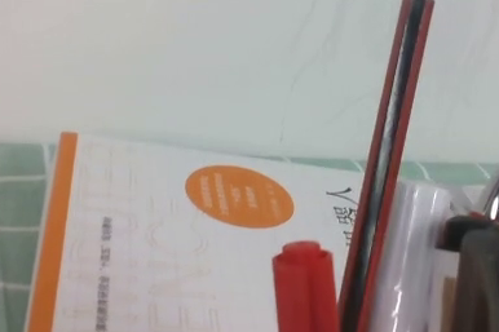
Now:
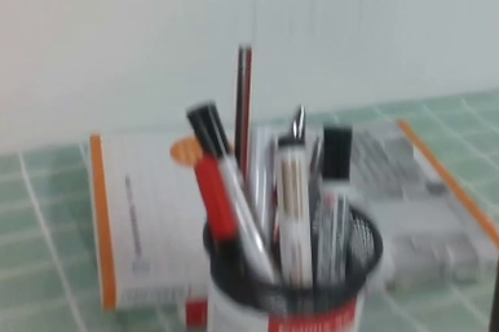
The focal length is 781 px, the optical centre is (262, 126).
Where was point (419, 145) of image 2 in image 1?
out of view
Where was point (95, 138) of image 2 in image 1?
[68, 139]
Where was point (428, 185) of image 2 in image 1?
out of view
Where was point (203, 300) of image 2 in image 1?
out of view
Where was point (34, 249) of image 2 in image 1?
out of view
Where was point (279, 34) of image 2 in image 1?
[377, 34]
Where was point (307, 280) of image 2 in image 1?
out of view
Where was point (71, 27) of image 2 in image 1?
out of view
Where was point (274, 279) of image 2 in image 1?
out of view
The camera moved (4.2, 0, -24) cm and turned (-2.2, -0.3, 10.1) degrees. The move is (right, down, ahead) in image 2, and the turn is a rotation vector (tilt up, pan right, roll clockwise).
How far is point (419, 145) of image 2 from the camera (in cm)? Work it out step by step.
In image 1: out of view, so can't triangulate
Estimated depth ≈ 65.1 cm
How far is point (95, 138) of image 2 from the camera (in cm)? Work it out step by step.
In image 1: (68, 139)
Lens distortion: small
Without the rotation = (68, 139) rotated by (2.2, 0.3, -10.1) degrees = (75, 143)
Disparity in x = 75 − 95 = -20 px
Pixels from centre = 75 − 262 = -187 px
Depth = (focal length × move right − pixels from centre × move ahead) ÷ disparity = (781 × 4.2 − (-187) × (-24)) ÷ (-20) = (3280.2 − 4488) ÷ (-20) = -1207.8 ÷ (-20) = 60.4 cm
